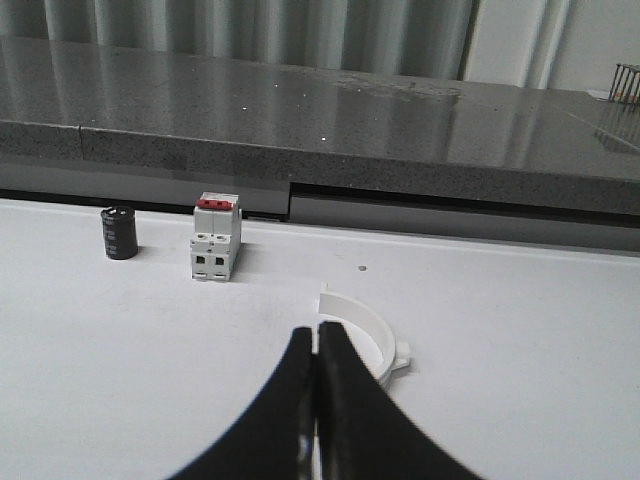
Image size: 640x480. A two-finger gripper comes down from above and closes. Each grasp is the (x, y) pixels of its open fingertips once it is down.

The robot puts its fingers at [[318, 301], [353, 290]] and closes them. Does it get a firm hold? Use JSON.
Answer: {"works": false, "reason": "off_balance"}

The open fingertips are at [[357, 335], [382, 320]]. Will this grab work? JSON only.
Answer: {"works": true}

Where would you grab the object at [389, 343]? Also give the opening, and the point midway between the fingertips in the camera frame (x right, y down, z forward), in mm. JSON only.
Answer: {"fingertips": [[329, 327], [381, 310]], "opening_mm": 55, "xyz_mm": [35, 78, 427]}

